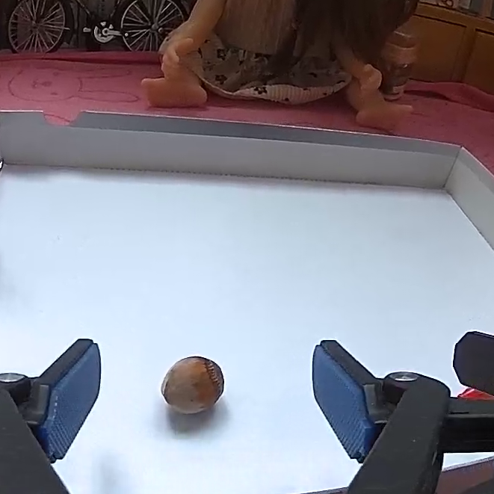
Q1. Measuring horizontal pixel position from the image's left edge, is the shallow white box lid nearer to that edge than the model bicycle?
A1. No.

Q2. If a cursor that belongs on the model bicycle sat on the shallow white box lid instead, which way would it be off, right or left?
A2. Right.

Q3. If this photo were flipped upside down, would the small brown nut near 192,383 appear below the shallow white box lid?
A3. No.

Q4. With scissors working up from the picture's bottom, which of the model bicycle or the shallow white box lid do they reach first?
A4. The shallow white box lid.

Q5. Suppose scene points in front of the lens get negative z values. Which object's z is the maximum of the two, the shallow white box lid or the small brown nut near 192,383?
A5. The small brown nut.

